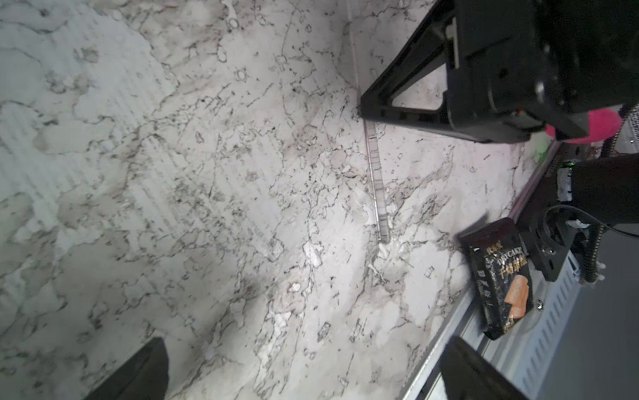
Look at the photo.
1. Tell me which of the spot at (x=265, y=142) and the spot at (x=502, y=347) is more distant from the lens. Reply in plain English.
It would be the spot at (x=502, y=347).
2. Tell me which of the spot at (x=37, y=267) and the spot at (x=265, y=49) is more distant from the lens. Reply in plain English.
It would be the spot at (x=265, y=49).
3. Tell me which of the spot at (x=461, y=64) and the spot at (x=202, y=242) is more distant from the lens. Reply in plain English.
It would be the spot at (x=202, y=242).
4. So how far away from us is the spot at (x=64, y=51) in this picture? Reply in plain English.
I'd estimate 111 mm.
